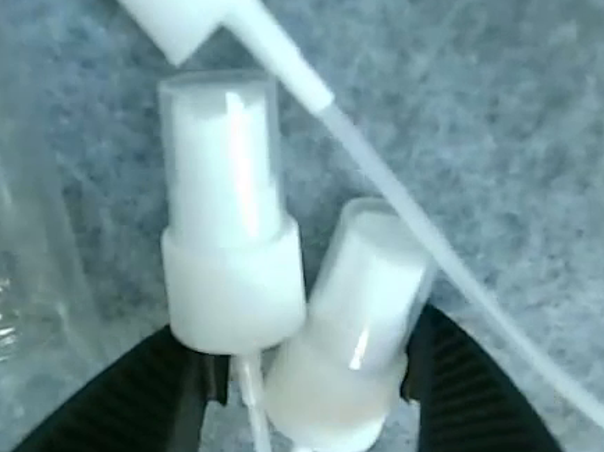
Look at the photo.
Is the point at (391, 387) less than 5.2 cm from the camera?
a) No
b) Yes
a
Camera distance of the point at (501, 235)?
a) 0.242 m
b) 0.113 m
b
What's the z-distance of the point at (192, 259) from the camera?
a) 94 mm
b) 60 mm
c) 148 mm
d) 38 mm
a
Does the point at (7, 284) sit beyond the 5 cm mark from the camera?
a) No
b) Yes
b
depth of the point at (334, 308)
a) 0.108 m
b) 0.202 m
a
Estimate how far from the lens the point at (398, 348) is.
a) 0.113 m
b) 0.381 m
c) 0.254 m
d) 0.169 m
a
